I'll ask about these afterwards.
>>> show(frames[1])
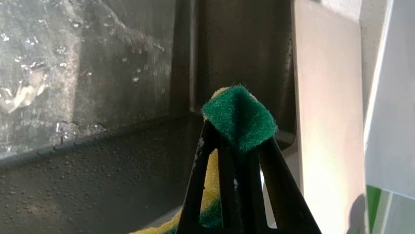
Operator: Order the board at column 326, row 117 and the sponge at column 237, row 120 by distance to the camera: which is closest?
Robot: The sponge
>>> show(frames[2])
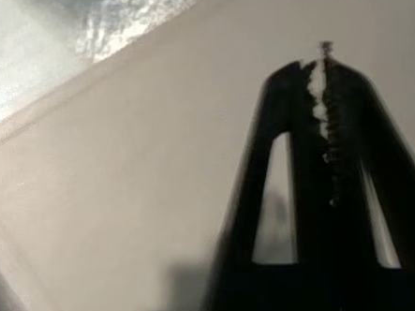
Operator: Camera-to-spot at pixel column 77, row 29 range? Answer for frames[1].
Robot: 43.8 cm
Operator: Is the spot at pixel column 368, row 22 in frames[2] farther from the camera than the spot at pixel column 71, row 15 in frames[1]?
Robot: No
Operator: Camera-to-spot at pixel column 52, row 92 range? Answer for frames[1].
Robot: 42.2 cm
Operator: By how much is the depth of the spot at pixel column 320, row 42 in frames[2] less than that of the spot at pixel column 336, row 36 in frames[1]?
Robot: 12.5 cm
